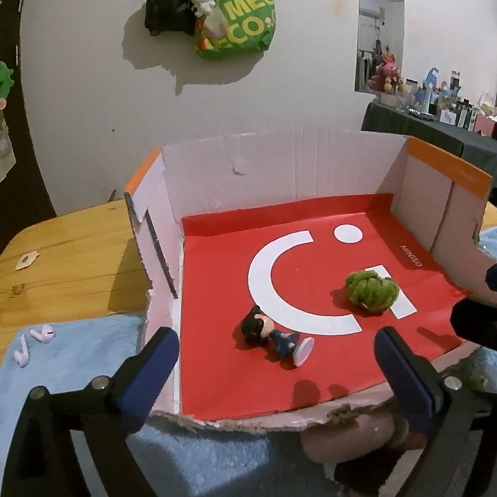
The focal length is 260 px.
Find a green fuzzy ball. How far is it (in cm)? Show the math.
Position in the image: (371, 291)
Opposite edges: (361, 309), (378, 273)
Size in pixels = sqrt((378 - 361)^2 + (309 - 273)^2) = 40 px
Physical size ≈ 3.1 cm
Depth = focal length * physical size / size in pixels = 260 * 3.1 / 40 = 20.1 cm
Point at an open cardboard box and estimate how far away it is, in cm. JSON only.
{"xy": [309, 168], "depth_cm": 26.3}
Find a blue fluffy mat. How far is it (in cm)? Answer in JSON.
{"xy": [78, 357], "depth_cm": 16.0}
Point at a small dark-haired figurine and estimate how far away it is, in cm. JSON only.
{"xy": [273, 336], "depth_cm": 16.4}
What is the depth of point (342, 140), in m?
0.249
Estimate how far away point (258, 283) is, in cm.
22.7
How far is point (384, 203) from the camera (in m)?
0.304
